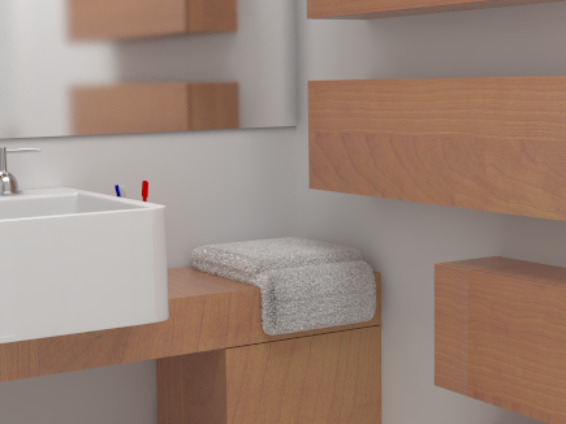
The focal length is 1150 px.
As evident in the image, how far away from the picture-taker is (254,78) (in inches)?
113

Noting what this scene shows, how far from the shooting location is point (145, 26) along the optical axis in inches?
106

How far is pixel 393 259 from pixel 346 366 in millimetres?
269

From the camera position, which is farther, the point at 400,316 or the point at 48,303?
the point at 400,316

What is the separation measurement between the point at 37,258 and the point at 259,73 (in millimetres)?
1011

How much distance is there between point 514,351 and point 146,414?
106 cm

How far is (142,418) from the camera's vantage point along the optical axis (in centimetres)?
280

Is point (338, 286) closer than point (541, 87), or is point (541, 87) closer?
point (541, 87)

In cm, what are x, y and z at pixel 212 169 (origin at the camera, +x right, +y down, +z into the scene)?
(-17, -10, 284)

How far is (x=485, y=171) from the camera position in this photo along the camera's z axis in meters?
2.12

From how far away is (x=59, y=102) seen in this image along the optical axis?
2.61 meters

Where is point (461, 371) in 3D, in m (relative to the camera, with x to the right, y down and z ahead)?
(0.34, 0.31, 2.22)

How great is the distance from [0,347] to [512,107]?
107cm

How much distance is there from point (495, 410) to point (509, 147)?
620 millimetres

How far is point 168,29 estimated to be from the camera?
8.98 feet

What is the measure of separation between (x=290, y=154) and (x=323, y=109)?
42 centimetres

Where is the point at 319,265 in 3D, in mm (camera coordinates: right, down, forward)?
(82, 122, 2600)

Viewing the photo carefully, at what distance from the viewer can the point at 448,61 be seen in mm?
2439

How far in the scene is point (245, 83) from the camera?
2.86 metres

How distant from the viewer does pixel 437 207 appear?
2503 millimetres
